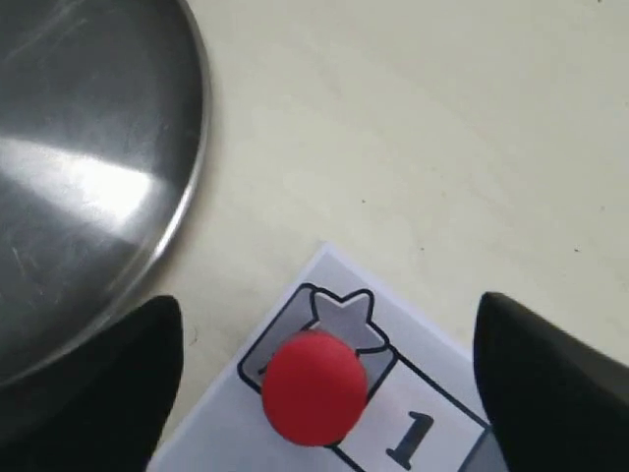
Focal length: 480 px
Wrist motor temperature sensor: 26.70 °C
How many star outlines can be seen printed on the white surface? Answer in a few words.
Just one star

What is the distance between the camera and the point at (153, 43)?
23.9 centimeters.

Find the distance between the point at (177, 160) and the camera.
22.3 centimeters.

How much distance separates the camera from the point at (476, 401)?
10.6 centimeters.

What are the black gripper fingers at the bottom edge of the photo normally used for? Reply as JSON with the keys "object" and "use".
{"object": "black gripper fingers", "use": "grasping and holding objects"}

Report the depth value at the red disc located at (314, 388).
15.3 centimeters.

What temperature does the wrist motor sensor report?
The wrist motor temperature sensor reads 26.70 °C.

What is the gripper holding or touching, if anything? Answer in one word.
Nothing

